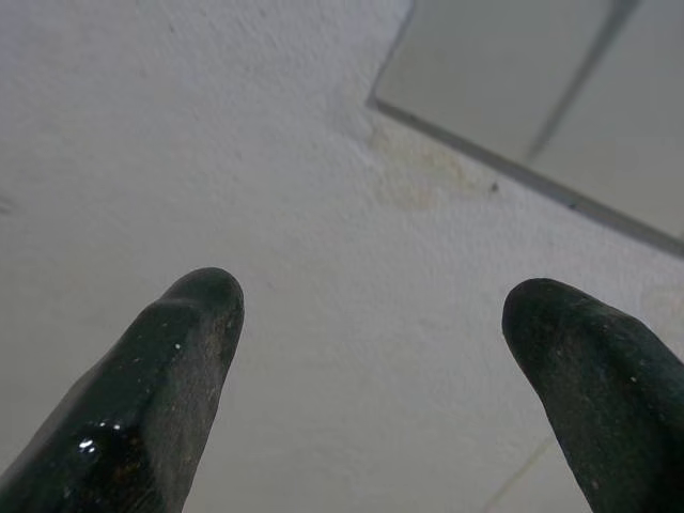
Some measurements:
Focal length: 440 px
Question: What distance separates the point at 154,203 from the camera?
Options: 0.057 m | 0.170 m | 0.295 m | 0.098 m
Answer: 0.295 m

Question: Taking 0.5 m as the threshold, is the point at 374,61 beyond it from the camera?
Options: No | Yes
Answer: No

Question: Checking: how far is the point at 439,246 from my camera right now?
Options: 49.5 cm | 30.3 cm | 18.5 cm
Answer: 30.3 cm

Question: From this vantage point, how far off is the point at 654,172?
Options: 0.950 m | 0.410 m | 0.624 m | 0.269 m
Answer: 0.269 m

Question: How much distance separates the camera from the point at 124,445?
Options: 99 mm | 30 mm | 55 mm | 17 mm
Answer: 55 mm

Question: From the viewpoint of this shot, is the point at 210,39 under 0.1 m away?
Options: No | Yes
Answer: No

